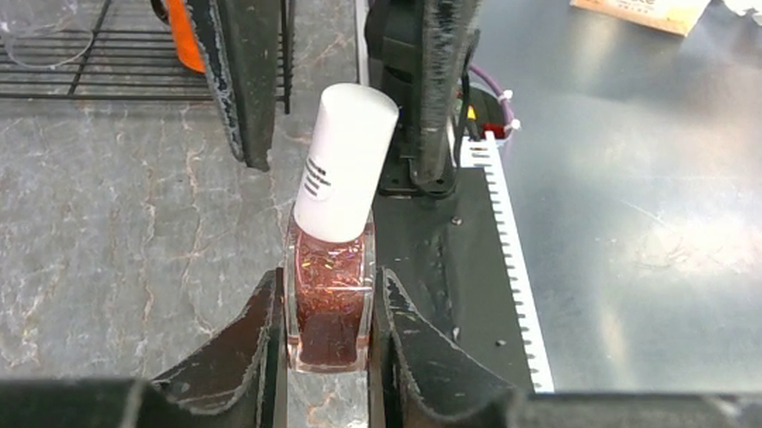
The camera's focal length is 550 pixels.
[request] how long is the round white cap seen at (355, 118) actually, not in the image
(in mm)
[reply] roughly 33 millimetres
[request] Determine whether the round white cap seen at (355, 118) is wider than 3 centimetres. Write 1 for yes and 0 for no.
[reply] 0
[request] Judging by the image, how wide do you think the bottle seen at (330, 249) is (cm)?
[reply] roughly 1.9 centimetres
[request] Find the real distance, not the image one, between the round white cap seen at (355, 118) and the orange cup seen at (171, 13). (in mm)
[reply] roughly 479 millimetres
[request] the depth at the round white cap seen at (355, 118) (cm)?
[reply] roughly 10.3 centimetres
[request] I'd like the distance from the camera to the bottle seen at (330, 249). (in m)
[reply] roughly 0.121 metres
